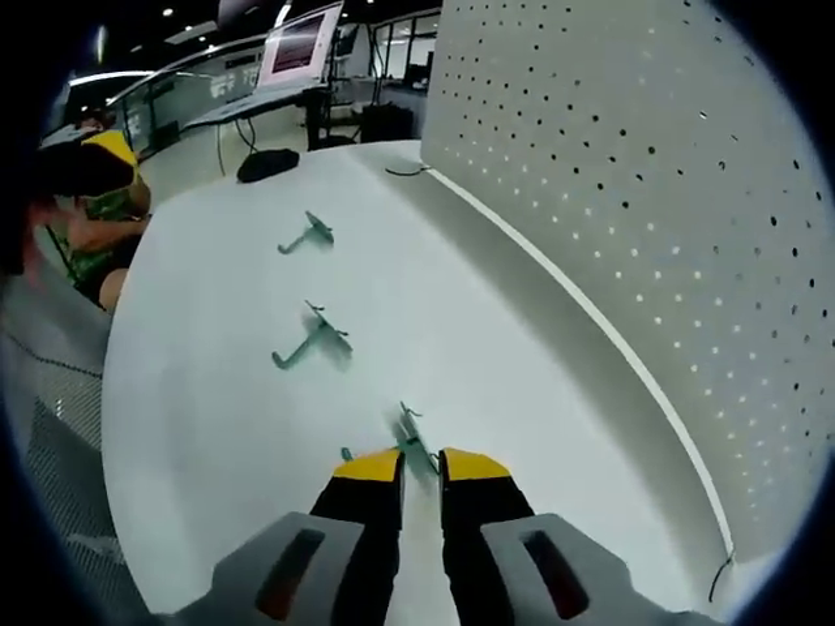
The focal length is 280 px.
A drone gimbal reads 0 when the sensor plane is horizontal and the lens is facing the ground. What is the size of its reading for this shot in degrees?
40
